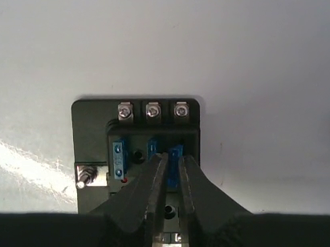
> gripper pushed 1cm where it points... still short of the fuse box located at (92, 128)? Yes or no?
yes
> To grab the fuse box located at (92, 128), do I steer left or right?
left
